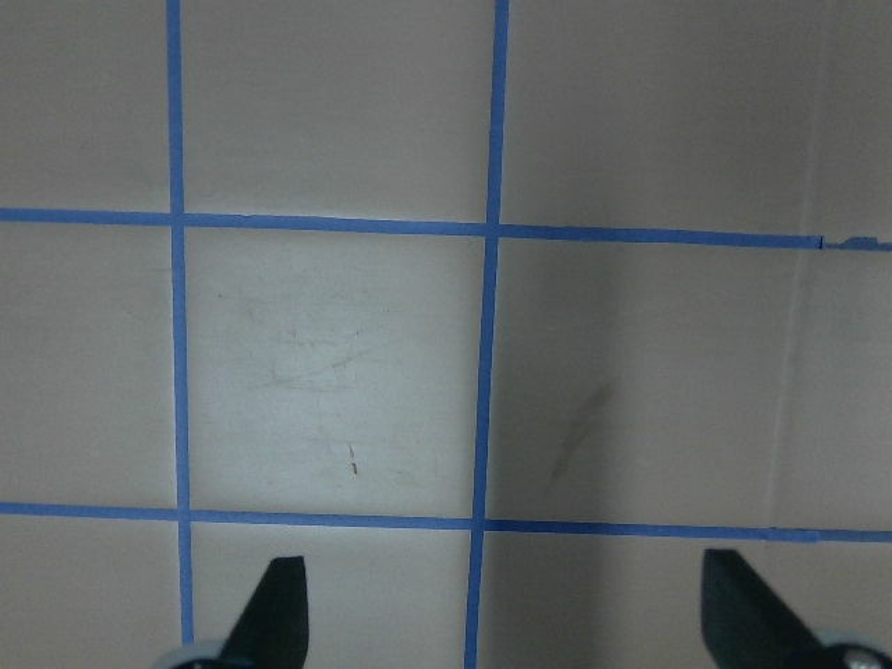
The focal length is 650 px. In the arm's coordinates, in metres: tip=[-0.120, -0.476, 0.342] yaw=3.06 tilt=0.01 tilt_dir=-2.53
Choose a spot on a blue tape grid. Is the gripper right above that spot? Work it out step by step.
Blue tape grid: pixel (488, 350)
Going straight down, the gripper lands at: (464, 362)
Offset right in the image ~ 0.019 m
Offset up in the image ~ 0.009 m
Image right, in the arm's axes = (cos(yaw), sin(yaw)) = (cos(3.06), sin(3.06)) = (-0.997, 0.082)
Image up, in the arm's axes = (-sin(yaw), cos(yaw)) = (-0.082, -0.997)
Move = offset right * image right + offset up * image up = 0.019 * (-0.997, 0.082) + 0.009 * (-0.082, -0.997) = (-0.020, -0.007) m
Target = tip + move = (-0.120, -0.476) + (-0.020, -0.007) = (-0.140, -0.483) m
Distance to move = sqrt((-0.020)**2 + (-0.007)**2) = 0.021 m
Lined up (within 0.02 m)? 0.021 >= 0.02, so no
